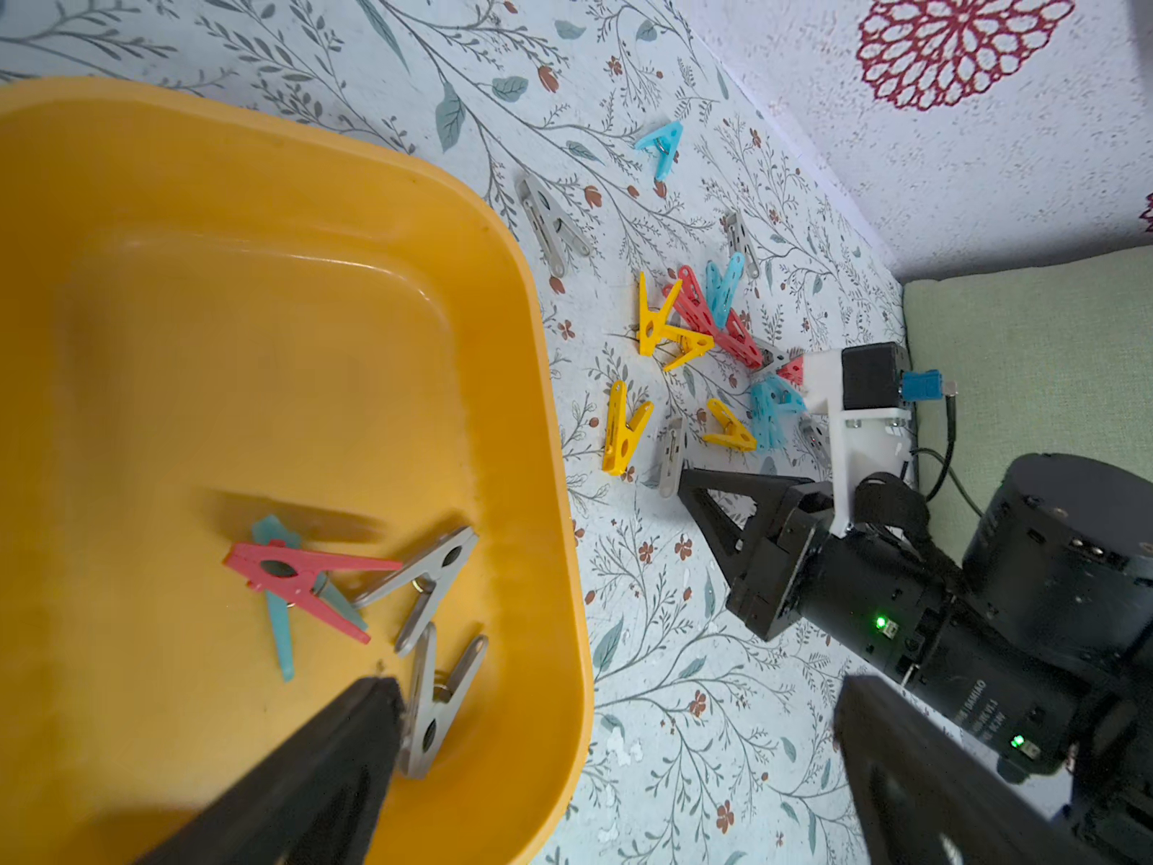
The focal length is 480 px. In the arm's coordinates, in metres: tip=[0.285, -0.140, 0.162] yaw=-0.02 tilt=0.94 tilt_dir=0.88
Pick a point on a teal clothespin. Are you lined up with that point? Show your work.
Teal clothespin: at (661, 139)
Spot straight below the gripper: (401, 615)
Gap right in the image ~ 0.166 m
Gap up in the image ~ 0.319 m
Image right, in the arm's axes = (cos(yaw), sin(yaw)) = (cos(-0.02), sin(-0.02)) = (1.000, -0.020)
Image up, in the arm's axes = (-sin(yaw), cos(yaw)) = (0.020, 1.000)
Move = gap right * image right + gap up * image up = 0.166 * (1.000, -0.020) + 0.319 * (0.020, 1.000) = (0.172, 0.316) m
Goal = tip + move = (0.285, -0.140) + (0.172, 0.316) = (0.457, 0.176) m
Length of the move = sqrt(0.172**2 + 0.316**2) = 0.360 m
Lined up (within 0.02 m)? 0.360 >= 0.02, so no
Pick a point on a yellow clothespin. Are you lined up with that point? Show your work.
Yellow clothespin: at (623, 434)
Spot straight below the gripper: (401, 615)
Gap right in the image ~ 0.122 m
Gap up in the image ~ 0.089 m
Image right, in the arm's axes = (cos(yaw), sin(yaw)) = (cos(-0.02), sin(-0.02)) = (1.000, -0.020)
Image up, in the arm's axes = (-sin(yaw), cos(yaw)) = (0.020, 1.000)
Move = gap right * image right + gap up * image up = 0.122 * (1.000, -0.020) + 0.089 * (0.020, 1.000) = (0.124, 0.087) m
Goal = tip + move = (0.285, -0.140) + (0.124, 0.087) = (0.409, -0.053) m
Length of the move = sqrt(0.124**2 + 0.087**2) = 0.151 m
Lined up (within 0.02 m)? 0.151 >= 0.02, so no
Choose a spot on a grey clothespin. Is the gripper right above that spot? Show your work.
Grey clothespin: at (551, 223)
Spot straight below the gripper: (401, 615)
Gap right in the image ~ 0.067 m
Gap up in the image ~ 0.204 m
Image right, in the arm's axes = (cos(yaw), sin(yaw)) = (cos(-0.02), sin(-0.02)) = (1.000, -0.020)
Image up, in the arm's axes = (-sin(yaw), cos(yaw)) = (0.020, 1.000)
Move = gap right * image right + gap up * image up = 0.067 * (1.000, -0.020) + 0.204 * (0.020, 1.000) = (0.071, 0.203) m
Goal = tip + move = (0.285, -0.140) + (0.071, 0.203) = (0.356, 0.063) m
Length of the move = sqrt(0.071**2 + 0.203**2) = 0.215 m
Lined up (within 0.02 m)? 0.215 >= 0.02, so no
